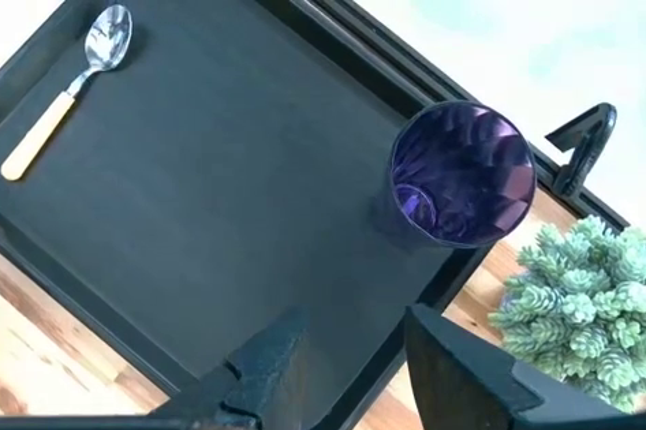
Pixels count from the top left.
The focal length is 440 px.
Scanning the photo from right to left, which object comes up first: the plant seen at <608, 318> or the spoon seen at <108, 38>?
the plant
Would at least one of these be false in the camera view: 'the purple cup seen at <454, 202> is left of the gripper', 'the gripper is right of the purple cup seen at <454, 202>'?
yes
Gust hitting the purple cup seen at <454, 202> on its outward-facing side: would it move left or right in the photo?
left
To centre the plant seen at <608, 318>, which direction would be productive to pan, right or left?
right
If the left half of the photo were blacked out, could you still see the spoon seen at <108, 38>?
no
